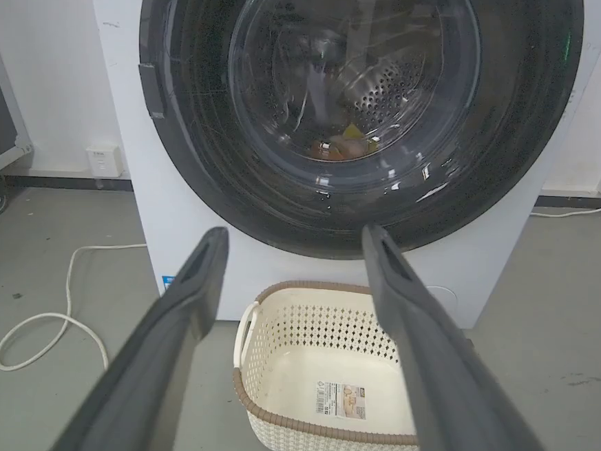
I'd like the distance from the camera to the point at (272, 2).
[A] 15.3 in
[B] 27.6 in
[A]
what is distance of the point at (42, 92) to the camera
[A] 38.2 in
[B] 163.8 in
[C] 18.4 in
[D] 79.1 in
[A]
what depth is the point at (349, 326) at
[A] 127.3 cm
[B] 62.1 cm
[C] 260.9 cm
[B]
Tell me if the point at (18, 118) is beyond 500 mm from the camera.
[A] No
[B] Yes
[B]
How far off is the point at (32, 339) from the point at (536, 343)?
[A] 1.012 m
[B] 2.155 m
[A]
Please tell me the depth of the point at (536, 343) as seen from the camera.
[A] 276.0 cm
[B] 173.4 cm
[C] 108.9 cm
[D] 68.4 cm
[D]
